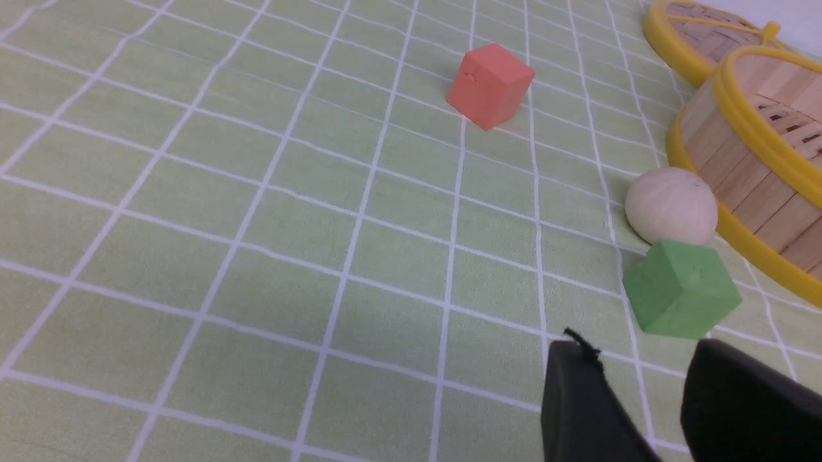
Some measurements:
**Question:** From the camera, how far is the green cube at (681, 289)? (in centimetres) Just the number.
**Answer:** 26.9

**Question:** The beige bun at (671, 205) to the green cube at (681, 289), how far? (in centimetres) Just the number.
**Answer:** 6.9

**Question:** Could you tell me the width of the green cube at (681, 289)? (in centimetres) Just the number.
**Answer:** 5.3

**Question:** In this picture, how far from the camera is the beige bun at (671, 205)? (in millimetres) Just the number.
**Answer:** 320

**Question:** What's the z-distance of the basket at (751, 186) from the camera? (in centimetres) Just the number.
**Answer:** 35.3

